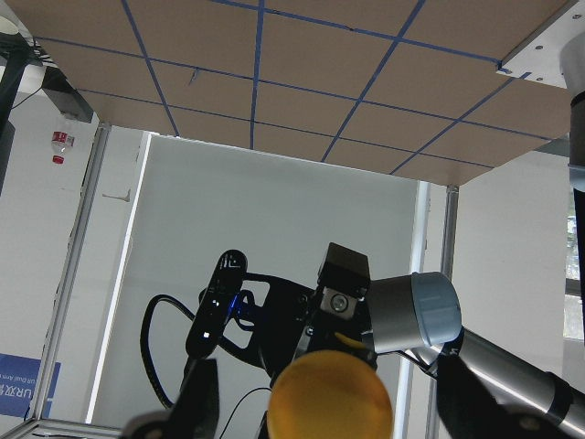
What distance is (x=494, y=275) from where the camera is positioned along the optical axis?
2513 mm

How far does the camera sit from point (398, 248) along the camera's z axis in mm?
2433

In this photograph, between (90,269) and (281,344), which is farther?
(90,269)

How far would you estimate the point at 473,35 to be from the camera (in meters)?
0.69

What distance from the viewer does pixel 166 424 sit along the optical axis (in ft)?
0.36

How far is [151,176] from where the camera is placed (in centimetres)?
241.1

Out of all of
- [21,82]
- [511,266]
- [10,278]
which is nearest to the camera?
[21,82]

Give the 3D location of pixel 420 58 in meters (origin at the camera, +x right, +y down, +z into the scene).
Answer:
(0.231, -0.295, 0.782)

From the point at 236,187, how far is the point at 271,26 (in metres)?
1.70

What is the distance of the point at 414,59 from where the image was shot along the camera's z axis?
788 mm

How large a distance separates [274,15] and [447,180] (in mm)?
933

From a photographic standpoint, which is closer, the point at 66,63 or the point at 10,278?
the point at 66,63

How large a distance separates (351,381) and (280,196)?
221.4 cm

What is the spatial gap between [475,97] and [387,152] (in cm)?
39.5

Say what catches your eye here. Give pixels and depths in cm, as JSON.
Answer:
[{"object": "cap", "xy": [329, 399], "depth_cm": 21.5}]

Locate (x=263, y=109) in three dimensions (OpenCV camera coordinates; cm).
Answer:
(-7.9, -28.4, 109.4)

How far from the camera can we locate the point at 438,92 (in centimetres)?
88.9

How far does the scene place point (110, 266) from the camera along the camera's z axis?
2.36 m
